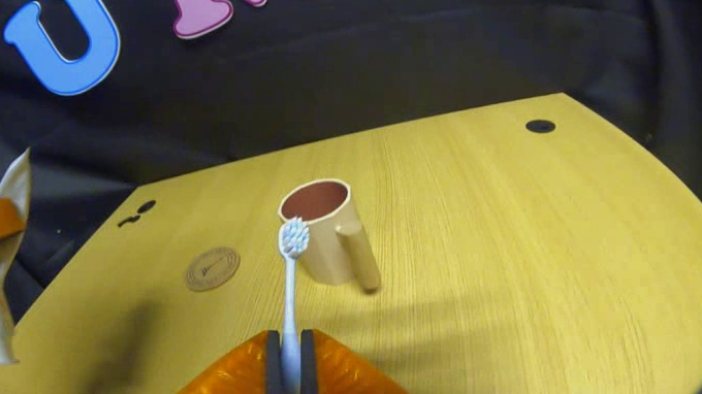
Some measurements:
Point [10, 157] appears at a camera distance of 55.8 centimeters.
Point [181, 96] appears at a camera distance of 56.4 centimeters.
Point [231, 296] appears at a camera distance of 34.9 centimeters.
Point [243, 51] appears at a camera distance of 50.8 centimeters.
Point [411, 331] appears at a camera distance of 25.6 centimeters.
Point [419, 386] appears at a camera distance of 20.8 centimeters.
